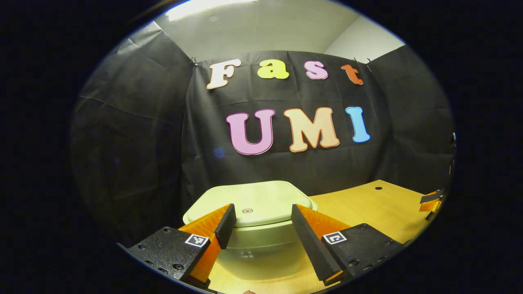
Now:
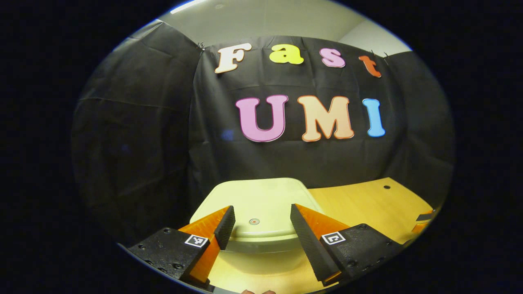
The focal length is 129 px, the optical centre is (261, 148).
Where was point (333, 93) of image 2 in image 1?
[317, 105]
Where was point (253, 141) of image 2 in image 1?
[243, 155]
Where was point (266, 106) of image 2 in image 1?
[255, 120]
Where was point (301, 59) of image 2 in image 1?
[287, 74]
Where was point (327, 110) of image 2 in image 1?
[312, 121]
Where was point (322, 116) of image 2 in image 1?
[308, 127]
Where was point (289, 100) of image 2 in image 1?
[275, 114]
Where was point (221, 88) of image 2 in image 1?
[212, 104]
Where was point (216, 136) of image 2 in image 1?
[207, 149]
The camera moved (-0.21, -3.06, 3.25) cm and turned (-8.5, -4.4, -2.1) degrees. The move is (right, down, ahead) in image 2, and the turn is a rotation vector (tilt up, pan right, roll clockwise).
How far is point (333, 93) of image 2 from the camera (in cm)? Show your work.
Same point in image 1: (317, 105)
Lens distortion: too large to triangulate
Estimated depth ≈ 62.4 cm
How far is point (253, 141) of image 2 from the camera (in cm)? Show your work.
Same point in image 1: (243, 155)
Lens distortion: small
With the camera's turn undone = (243, 155) rotated by (8.5, 4.4, 2.1) degrees = (253, 135)
Shift in y = 135 − 141 = -6 px, too small to triangulate
Estimated depth ≈ 71.8 cm
